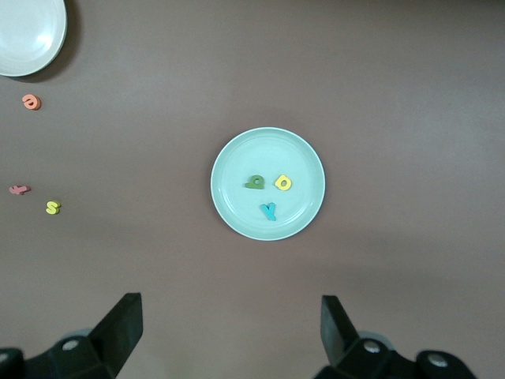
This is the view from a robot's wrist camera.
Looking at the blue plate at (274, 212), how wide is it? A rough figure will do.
20 cm
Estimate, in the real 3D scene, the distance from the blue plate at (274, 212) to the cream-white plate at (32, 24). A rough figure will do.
53 cm
